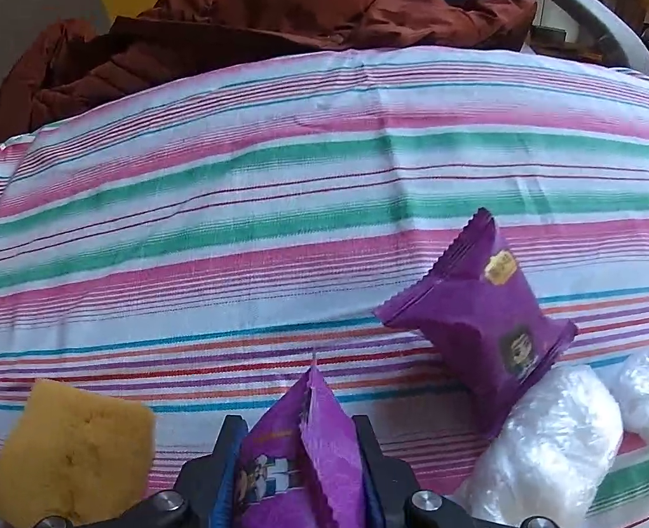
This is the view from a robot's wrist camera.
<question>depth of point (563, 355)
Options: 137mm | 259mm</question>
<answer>137mm</answer>
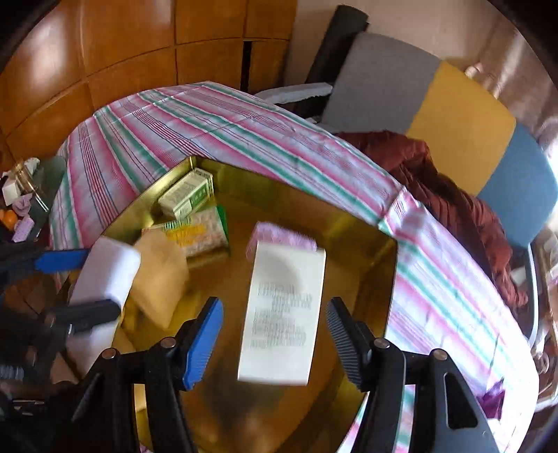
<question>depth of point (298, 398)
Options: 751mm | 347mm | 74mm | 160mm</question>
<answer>160mm</answer>
